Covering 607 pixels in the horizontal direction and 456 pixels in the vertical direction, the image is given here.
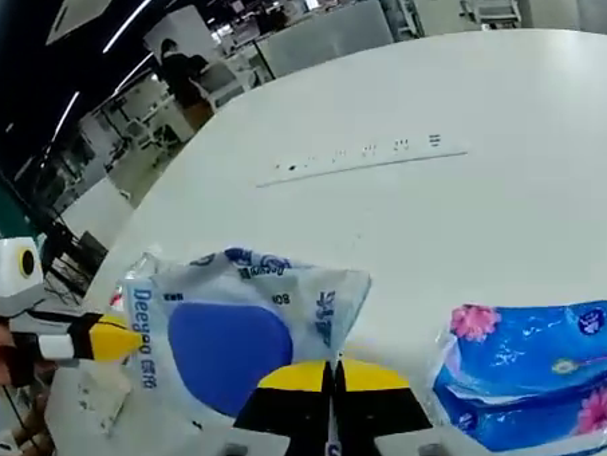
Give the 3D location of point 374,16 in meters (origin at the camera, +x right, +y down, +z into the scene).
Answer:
(0.221, -0.714, 0.734)

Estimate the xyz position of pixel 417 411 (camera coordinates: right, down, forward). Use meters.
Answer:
(0.033, 0.055, 0.067)

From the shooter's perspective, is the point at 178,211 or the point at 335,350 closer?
the point at 335,350

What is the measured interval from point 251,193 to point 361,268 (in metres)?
0.227

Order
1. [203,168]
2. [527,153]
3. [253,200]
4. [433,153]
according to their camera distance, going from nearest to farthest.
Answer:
[527,153], [433,153], [253,200], [203,168]

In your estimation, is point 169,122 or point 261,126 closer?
point 261,126

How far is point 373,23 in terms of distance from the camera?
29.54 inches

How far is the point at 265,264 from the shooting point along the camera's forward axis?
15.2cm

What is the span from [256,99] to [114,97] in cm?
520.2

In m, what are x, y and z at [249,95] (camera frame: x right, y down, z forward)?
(-0.190, -0.450, 0.883)

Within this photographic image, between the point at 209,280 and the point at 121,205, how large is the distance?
2123 mm

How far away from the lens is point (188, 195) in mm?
524

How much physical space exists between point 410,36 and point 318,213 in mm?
2861

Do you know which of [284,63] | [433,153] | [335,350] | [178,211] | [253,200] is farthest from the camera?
[284,63]

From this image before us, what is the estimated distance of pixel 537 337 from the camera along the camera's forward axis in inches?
4.88

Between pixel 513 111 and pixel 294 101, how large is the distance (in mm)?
477

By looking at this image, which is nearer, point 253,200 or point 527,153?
point 527,153

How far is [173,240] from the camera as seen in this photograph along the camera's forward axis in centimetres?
43.0

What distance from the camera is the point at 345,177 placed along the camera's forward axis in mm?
329

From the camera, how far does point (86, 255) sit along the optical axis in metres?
1.582

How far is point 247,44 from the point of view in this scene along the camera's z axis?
2.986 meters

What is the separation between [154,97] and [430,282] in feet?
17.820

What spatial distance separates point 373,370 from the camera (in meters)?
0.095
